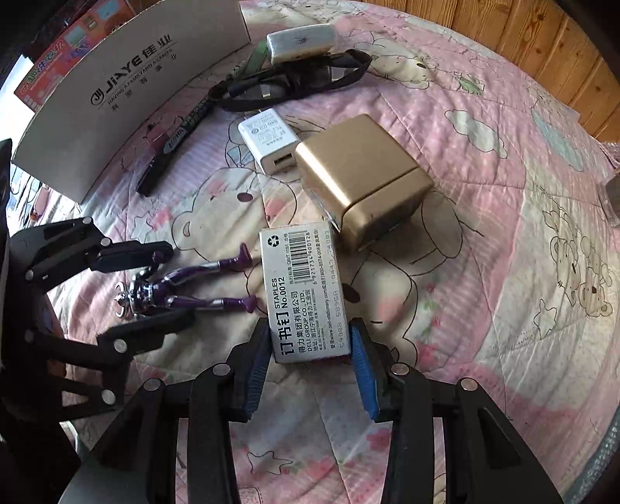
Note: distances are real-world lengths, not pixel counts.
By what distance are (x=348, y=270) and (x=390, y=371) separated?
6.4 cm

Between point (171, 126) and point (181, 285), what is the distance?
0.177 m

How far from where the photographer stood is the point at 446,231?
130 millimetres

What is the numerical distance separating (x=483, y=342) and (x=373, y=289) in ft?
0.254

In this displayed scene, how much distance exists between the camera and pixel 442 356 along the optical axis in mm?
108

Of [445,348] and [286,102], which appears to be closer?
[445,348]

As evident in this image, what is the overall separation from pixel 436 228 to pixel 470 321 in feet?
0.198

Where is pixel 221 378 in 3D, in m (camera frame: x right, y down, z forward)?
(-0.029, 0.039, 0.071)

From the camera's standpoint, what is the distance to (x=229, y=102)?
0.543 feet

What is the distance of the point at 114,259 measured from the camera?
112 millimetres

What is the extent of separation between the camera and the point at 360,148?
10.3cm

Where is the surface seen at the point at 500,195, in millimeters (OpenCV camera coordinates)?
(149, -53, 134)

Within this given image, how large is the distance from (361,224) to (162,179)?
171 mm

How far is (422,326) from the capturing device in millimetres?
116

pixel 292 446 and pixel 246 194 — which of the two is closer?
pixel 292 446

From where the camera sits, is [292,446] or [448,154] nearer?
[292,446]

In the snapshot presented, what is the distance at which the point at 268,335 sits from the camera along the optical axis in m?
0.106

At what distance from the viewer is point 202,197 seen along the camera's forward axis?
0.155 m

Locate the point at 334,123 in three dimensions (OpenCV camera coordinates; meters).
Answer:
(0.021, -0.110, 0.162)

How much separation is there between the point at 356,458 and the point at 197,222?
177mm

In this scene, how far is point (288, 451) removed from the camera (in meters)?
0.105
